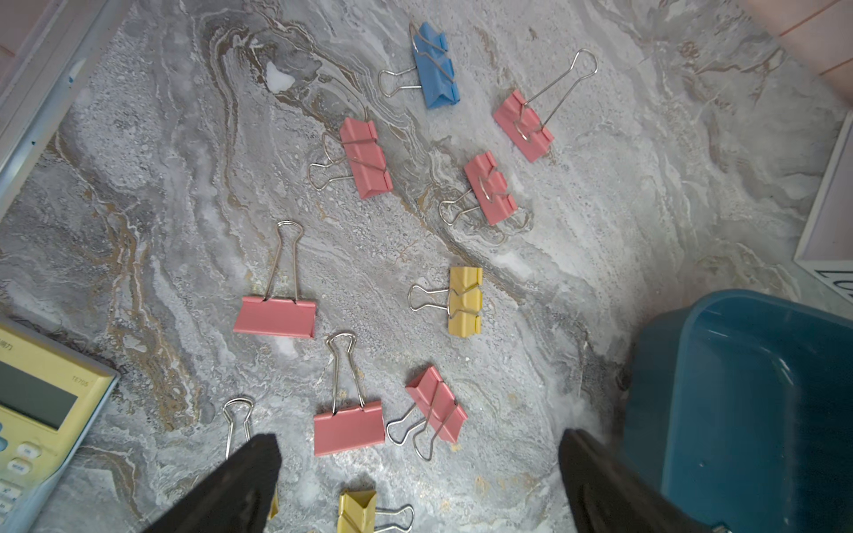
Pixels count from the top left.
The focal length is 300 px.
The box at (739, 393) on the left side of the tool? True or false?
False.

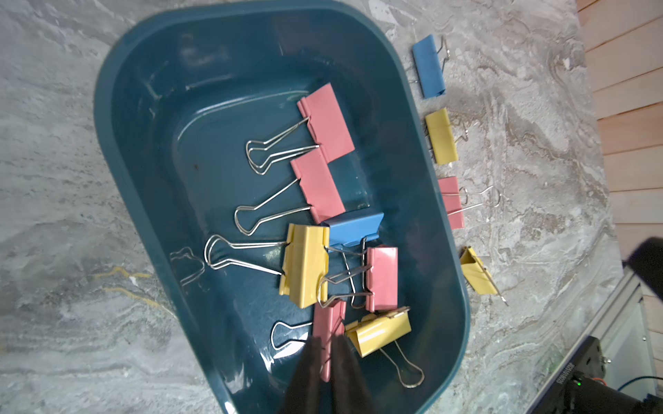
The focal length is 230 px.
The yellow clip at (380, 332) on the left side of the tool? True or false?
False.

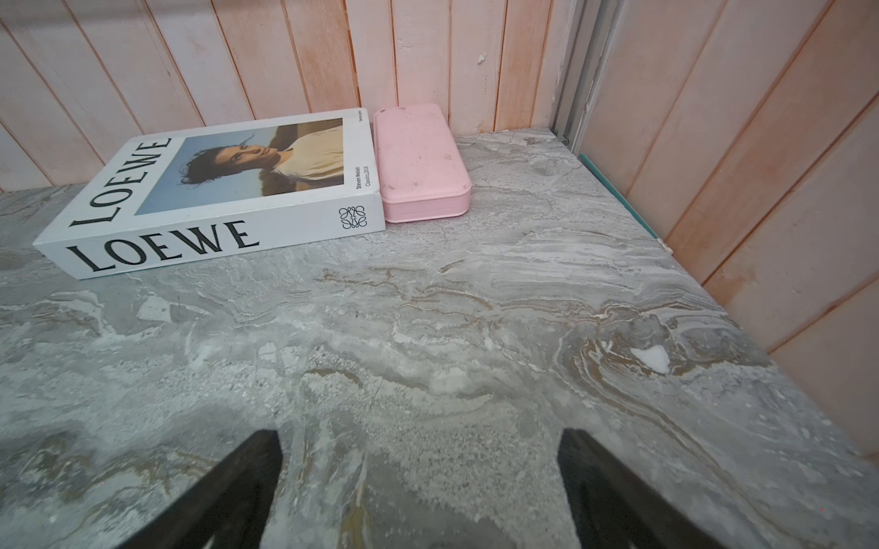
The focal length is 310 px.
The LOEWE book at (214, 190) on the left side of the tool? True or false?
True.

